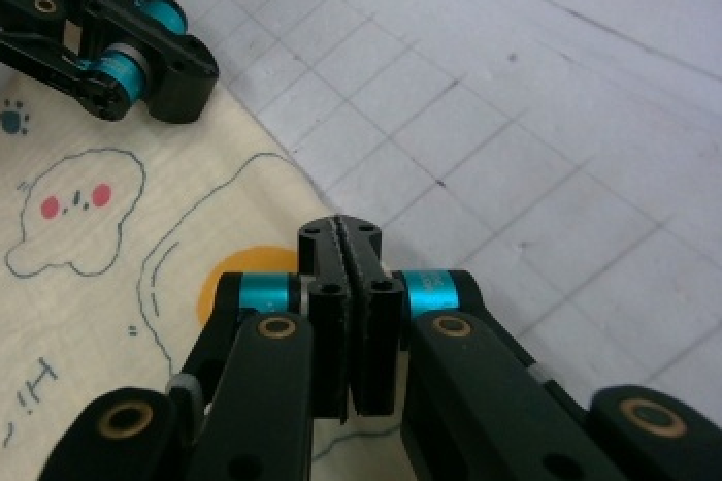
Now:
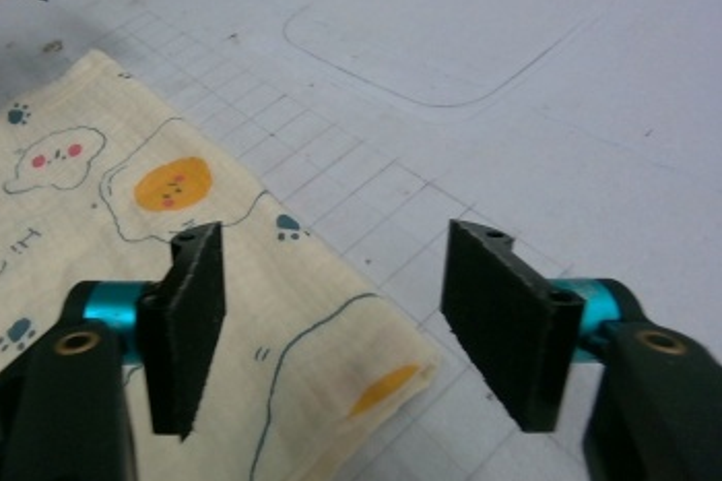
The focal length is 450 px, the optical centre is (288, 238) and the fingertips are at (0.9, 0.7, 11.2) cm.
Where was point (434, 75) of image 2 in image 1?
out of view
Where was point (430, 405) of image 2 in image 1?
out of view
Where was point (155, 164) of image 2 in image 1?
[227, 246]
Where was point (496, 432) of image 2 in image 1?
out of view
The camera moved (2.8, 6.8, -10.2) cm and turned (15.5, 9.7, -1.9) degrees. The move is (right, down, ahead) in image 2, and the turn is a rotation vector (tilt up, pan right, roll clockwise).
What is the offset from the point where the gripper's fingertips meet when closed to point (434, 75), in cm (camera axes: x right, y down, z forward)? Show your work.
In image 1: out of view, so can't triangulate
Estimated depth ≈ 21.7 cm
Right of the camera = (x - centre x) * depth / focal length = (434 - 288) * 21.7 / 450 = 7.0 cm
Down from the camera = (y - centre y) * depth / focal length = (75 - 238) * 21.7 / 450 = -7.9 cm
From the fingertips = (right, down, depth) - fingertips = (7.0, -7.9, 21.7) - (0.9, 0.7, 11.2) = (6.1, -8.6, 10.5) cm
Between the fingers? no
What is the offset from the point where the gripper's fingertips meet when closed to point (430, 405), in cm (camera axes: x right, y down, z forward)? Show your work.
In image 1: out of view, so can't triangulate
Estimated depth ≈ 13.0 cm
Right of the camera = (x - centre x) * depth / focal length = (430 - 288) * 13.0 / 450 = 4.1 cm
Down from the camera = (y - centre y) * depth / focal length = (405 - 238) * 13.0 / 450 = 4.8 cm
From the fingertips = (right, down, depth) - fingertips = (4.1, 4.8, 13.0) - (0.9, 0.7, 11.2) = (3.2, 4.1, 1.8) cm
Between the fingers? no
